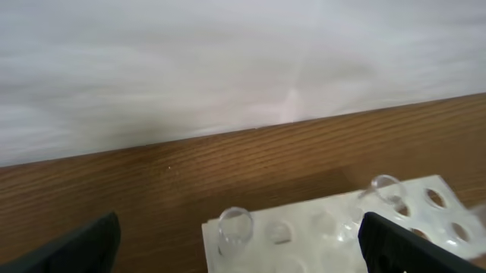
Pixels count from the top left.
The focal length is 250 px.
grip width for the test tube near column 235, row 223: 2.1 centimeters
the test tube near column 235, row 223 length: 3.0 centimeters
